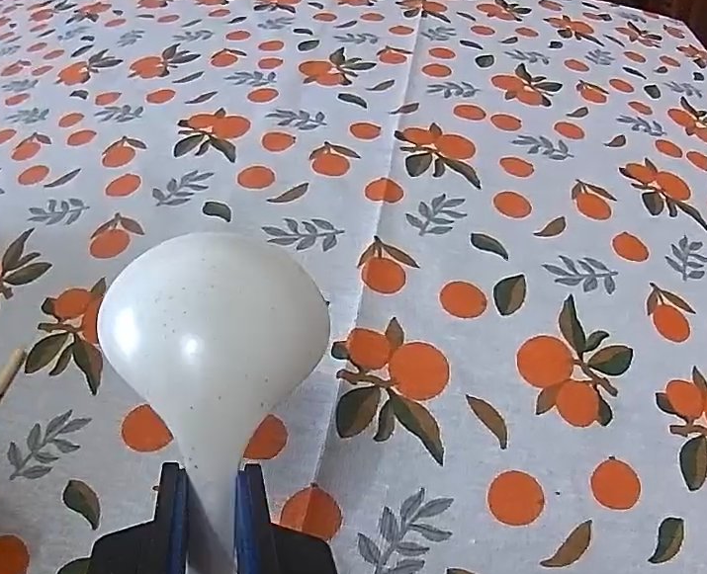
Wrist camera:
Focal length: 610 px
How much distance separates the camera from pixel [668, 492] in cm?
Approx. 20.3 centimetres.
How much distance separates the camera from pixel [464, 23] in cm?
Approx. 49.9 centimetres.
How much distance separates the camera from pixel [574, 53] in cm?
Approx. 46.7 centimetres.
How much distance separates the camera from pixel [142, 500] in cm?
Approx. 19.5 centimetres.
